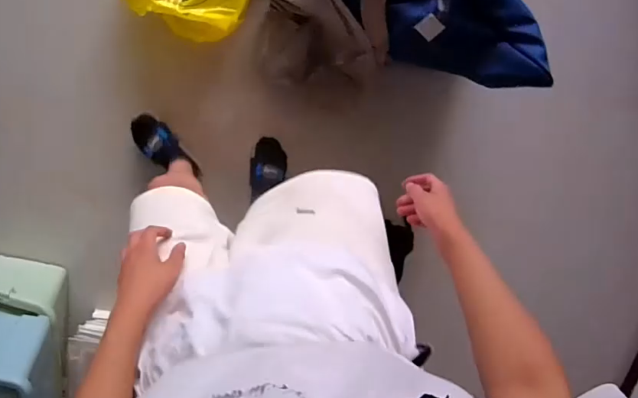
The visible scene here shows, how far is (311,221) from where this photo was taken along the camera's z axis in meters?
0.722

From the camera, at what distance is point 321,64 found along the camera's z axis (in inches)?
51.97

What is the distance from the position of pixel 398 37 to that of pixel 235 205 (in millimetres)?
719

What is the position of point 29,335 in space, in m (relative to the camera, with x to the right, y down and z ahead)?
(-0.709, 0.343, 0.967)

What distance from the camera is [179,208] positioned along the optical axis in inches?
31.95

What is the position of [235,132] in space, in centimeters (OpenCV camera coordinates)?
(-25.5, -20.6, 142.1)

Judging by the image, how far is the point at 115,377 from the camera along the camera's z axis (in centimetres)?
45.0

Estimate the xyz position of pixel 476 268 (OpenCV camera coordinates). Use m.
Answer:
(0.191, 0.081, 0.540)

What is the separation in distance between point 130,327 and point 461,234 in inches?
17.36

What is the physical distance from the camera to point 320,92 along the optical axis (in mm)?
1364

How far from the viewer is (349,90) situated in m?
1.352

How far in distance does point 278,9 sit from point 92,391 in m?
1.158

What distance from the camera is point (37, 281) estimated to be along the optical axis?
3.915 ft

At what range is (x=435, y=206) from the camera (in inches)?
26.34

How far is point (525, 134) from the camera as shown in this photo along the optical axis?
2.141 m
